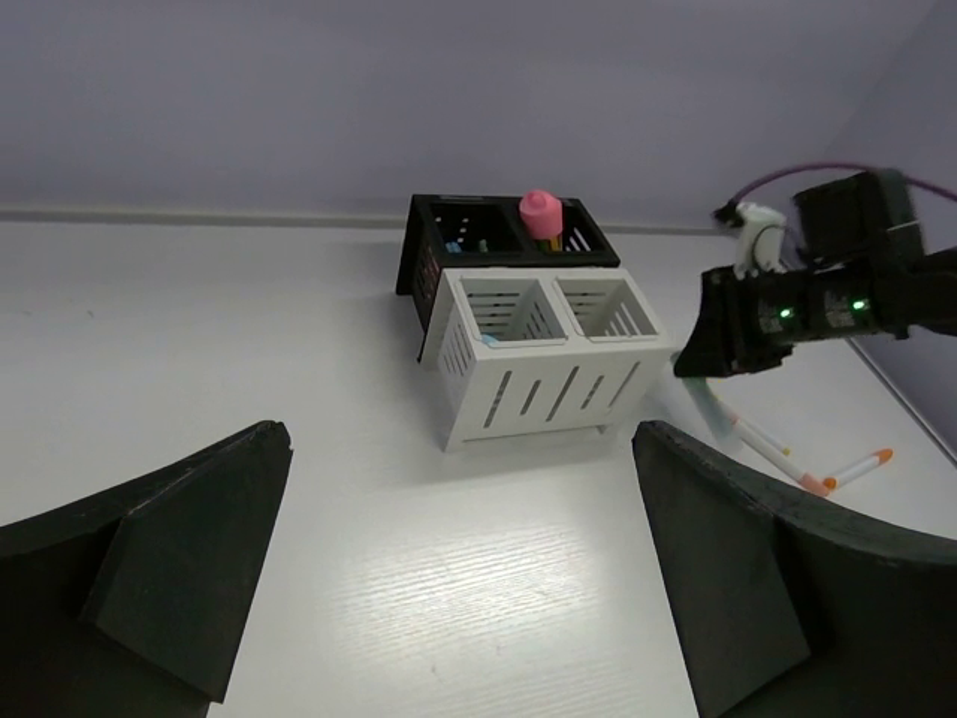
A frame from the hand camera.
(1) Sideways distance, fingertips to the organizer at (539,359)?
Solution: Right by 5.1 cm
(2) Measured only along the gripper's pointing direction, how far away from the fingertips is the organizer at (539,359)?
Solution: 21.5 cm
